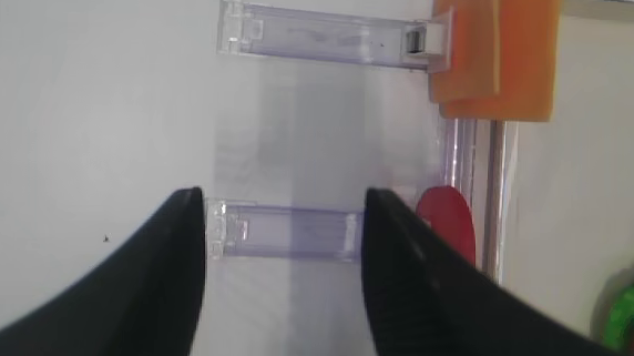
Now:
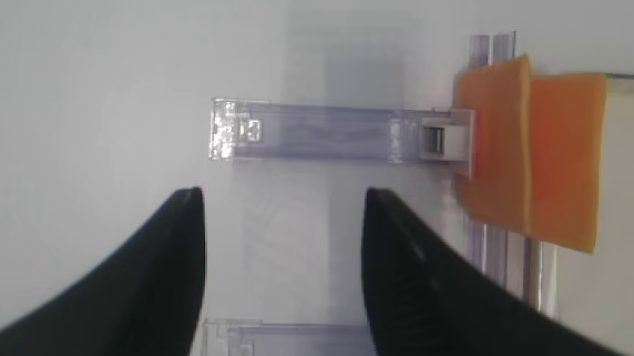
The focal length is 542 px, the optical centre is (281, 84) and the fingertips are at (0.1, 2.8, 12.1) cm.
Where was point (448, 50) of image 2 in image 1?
out of view
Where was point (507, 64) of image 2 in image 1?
out of view
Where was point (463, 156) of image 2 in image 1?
[442, 51]
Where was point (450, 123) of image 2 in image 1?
[430, 26]
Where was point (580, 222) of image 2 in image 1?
[539, 99]
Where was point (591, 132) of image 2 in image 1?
[549, 20]
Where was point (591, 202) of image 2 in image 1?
[548, 78]
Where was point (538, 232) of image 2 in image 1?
[502, 113]
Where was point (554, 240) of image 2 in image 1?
[516, 117]
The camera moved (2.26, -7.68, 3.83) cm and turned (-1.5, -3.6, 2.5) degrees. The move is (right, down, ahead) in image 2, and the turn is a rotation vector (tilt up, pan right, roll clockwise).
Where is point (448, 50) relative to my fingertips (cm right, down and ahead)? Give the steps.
In image 1: out of view, so can't triangulate
Estimated depth ≈ 35.2 cm
Right of the camera = (x - centre x) · depth / focal length = (448 - 281) · 35.2 / 542 = 10.8 cm
Down from the camera = (y - centre y) · depth / focal length = (50 - 84) · 35.2 / 542 = -2.2 cm
From the fingertips = (right, down, depth) - fingertips = (10.8, -2.2, 35.2) - (0.1, 2.8, 12.1) = (10.7, -5.0, 23.1) cm
Between the fingers? no
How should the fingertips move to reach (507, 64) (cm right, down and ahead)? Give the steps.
In image 1: out of view, so can't triangulate
Estimated depth ≈ 27.4 cm
Right of the camera = (x - centre x) · depth / focal length = (507 - 281) · 27.4 / 542 = 11.4 cm
Down from the camera = (y - centre y) · depth / focal length = (64 - 84) · 27.4 / 542 = -1.0 cm
From the fingertips = (right, down, depth) - fingertips = (11.4, -1.0, 27.4) - (0.1, 2.8, 12.1) = (11.3, -3.8, 15.3) cm
Between the fingers? no
